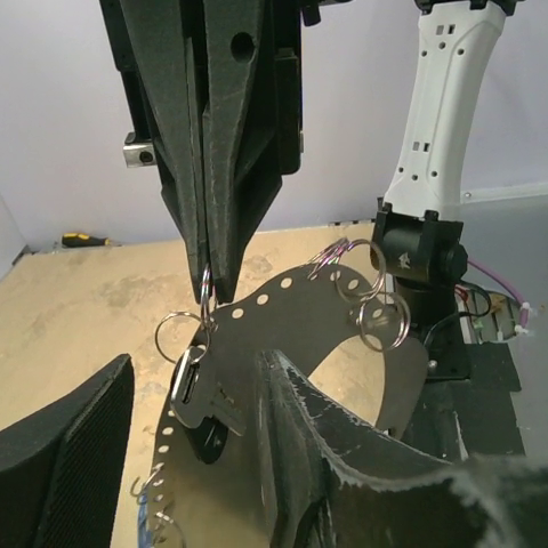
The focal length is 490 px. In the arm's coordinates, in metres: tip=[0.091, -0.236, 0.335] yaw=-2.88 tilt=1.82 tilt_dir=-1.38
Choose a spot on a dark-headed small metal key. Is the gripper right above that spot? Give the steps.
Dark-headed small metal key: pixel (200, 400)
Where the gripper would land: (213, 391)
Error right in the image ~ -0.005 m
Error up in the image ~ -0.001 m
Image right, in the arm's axes = (cos(yaw), sin(yaw)) = (cos(-2.88), sin(-2.88)) = (-0.966, -0.259)
Image up, in the arm's axes = (-sin(yaw), cos(yaw)) = (0.259, -0.966)
Move = error right * image right + error up * image up = -0.005 * (-0.966, -0.259) + (-0.001) * (0.259, -0.966) = (0.005, 0.002) m
New position = tip + move = (0.091, -0.236) + (0.005, 0.002) = (0.096, -0.234) m
Length of the move = sqrt(0.005**2 + 0.002**2) = 0.005 m
Lined up (within 0.02 m)? 0.005 < 0.02, so yes
